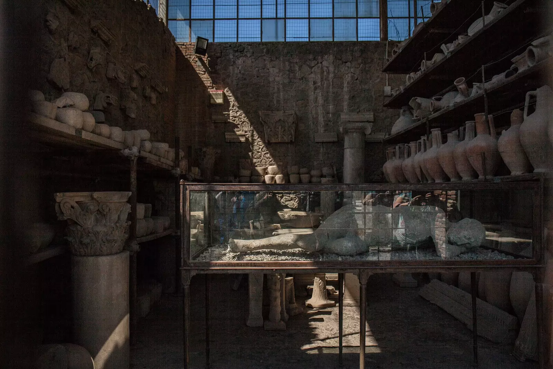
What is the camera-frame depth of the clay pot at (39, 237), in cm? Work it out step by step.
Edge pixels: (36, 222), (36, 252)
True size across the view ≈ 26.9 cm
Apparent size = 252 - 222 = 30 px
Focal length ≈ 370 px
Depth = focal length × true size / apparent size = 370 × 26.9 / 30 = 331.8 cm
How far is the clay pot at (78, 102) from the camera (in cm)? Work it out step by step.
Edge pixels: (62, 94), (89, 106)
True size across the view ≈ 29.0 cm
Apparent size = √((89 - 62)² + (106 - 94)²) = 30 px
Depth = focal length × true size / apparent size = 370 × 29.0 / 30 = 357.7 cm
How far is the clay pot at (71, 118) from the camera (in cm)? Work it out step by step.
Edge pixels: (56, 113), (83, 120)
True size across the view ≈ 23.5 cm
Apparent size = √((83 - 56)² + (120 - 113)²) = 28 px
Depth = focal length × true size / apparent size = 370 × 23.5 / 28 = 310.5 cm
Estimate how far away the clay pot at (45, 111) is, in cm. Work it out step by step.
Edge pixels: (32, 104), (56, 112)
True size across the view ≈ 19.6 cm
Apparent size = √((56 - 32)² + (112 - 104)²) = 25 px
Depth = focal length × true size / apparent size = 370 × 19.6 / 25 = 290.1 cm
